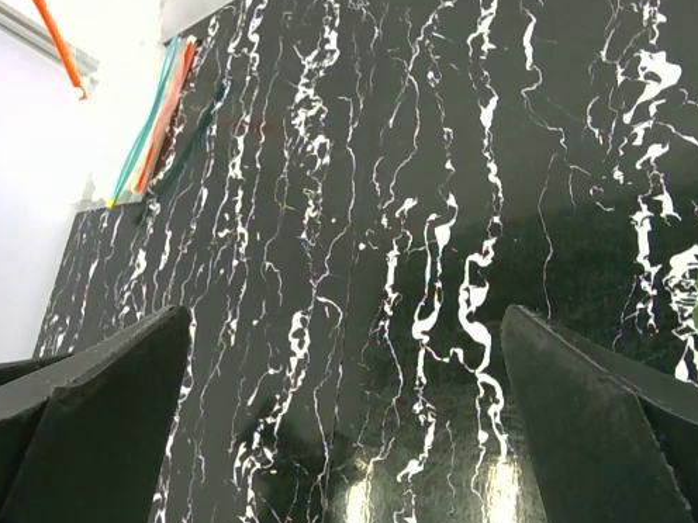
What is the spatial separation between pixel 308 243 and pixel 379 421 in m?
0.188

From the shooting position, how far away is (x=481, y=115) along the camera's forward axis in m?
0.455

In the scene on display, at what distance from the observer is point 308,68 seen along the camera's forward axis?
2.069 feet

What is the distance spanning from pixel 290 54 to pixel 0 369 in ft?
1.497

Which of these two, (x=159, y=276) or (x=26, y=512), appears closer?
(x=26, y=512)

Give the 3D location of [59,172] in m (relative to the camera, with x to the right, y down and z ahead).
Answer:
(-0.493, -0.153, 0.931)

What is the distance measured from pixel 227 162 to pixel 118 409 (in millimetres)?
591

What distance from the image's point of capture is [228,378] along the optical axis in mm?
538

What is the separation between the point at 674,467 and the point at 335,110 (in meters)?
0.539

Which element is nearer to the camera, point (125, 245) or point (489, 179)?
point (489, 179)

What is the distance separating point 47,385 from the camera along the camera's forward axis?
0.090 meters

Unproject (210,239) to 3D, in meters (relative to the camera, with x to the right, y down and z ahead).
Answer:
(-0.160, -0.025, 0.636)

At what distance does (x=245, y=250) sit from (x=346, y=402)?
21.9 centimetres

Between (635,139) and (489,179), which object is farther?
(489,179)

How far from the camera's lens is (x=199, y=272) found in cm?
62.6

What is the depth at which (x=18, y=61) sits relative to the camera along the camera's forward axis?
89.3cm

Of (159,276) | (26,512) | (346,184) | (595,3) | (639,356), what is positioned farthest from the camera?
(159,276)

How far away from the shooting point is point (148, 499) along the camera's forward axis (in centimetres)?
12.3

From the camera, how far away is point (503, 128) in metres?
0.437

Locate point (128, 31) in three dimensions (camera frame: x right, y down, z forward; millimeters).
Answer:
(-371, -387, 911)

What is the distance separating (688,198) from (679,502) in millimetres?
320

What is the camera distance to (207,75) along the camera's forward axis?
2.557ft

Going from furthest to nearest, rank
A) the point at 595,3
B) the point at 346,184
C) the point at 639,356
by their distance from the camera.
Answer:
the point at 346,184, the point at 595,3, the point at 639,356
